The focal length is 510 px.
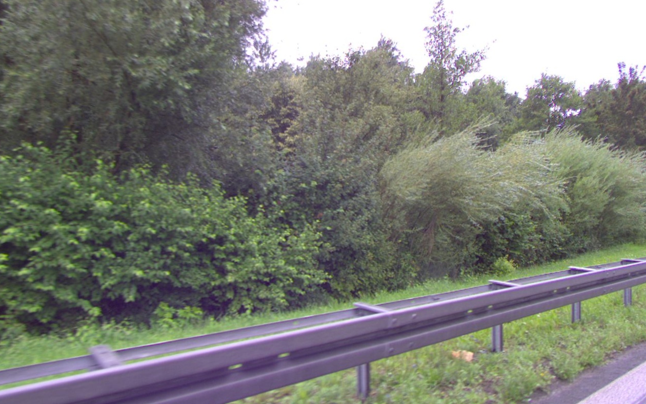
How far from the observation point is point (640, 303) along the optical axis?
7.98m

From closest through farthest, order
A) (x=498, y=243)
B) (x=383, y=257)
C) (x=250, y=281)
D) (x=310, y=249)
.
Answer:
(x=250, y=281) < (x=310, y=249) < (x=383, y=257) < (x=498, y=243)

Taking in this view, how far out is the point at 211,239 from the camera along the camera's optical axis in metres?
8.75

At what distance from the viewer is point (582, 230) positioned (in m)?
20.7

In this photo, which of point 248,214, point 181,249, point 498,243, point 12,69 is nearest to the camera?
point 12,69

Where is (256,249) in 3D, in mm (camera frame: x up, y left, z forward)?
(-815, 1186, 8900)

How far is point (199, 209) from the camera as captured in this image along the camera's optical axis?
7849 mm

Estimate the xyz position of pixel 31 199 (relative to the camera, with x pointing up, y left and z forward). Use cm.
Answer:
(4, 409, 685)

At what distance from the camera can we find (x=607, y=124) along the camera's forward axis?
33.7 meters

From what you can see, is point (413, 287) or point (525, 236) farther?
point (525, 236)

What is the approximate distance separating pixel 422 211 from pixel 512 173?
7.91ft

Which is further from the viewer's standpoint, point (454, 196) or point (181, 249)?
point (454, 196)

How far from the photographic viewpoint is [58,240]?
661 centimetres

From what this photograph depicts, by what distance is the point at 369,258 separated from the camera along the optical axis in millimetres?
11299

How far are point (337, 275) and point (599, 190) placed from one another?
522 inches

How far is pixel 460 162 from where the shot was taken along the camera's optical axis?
37.7ft

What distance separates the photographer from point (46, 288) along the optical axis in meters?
6.63

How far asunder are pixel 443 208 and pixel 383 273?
2.53m

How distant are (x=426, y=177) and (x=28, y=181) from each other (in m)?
7.58

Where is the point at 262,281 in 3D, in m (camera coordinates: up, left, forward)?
(-1.42, 1.14, 9.35)

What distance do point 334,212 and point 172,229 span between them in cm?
453

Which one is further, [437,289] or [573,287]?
[437,289]

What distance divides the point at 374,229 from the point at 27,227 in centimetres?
678
